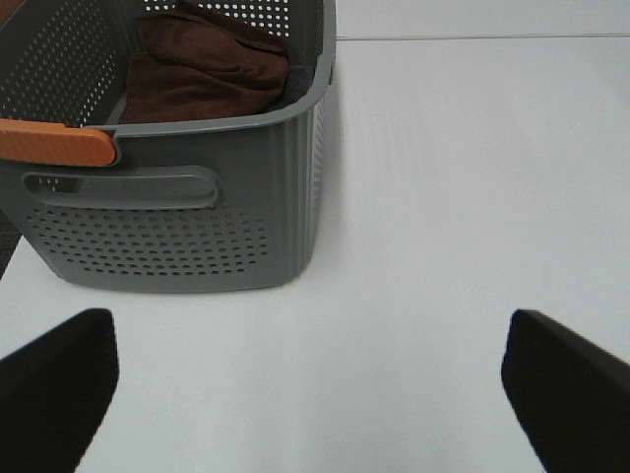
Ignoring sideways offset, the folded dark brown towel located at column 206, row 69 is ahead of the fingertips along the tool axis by 405 millimetres.
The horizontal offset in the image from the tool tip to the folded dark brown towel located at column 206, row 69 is 101 millimetres to the left.
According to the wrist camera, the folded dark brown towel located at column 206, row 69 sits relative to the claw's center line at 35 millimetres up.
